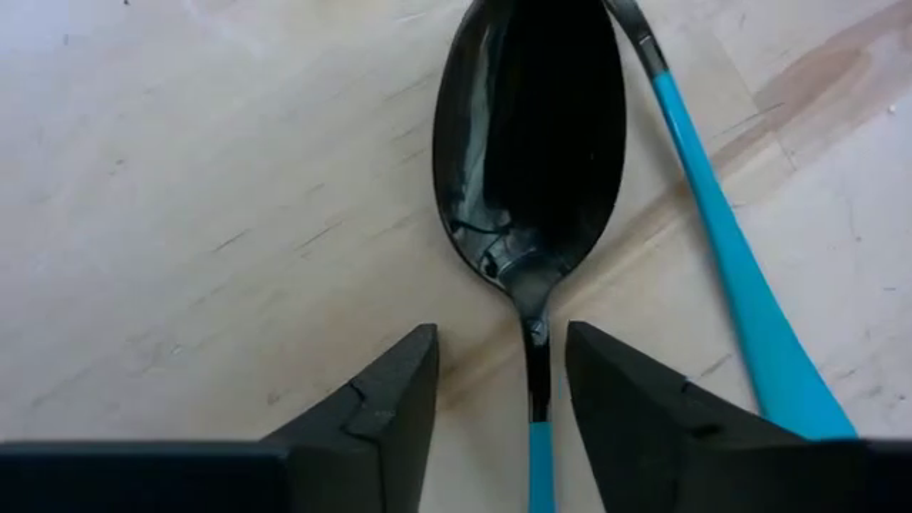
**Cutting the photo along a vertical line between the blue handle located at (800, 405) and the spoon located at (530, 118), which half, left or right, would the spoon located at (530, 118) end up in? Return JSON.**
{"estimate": "left"}

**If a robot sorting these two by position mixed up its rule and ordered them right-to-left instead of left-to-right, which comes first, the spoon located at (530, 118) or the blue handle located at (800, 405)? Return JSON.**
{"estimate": "the blue handle"}

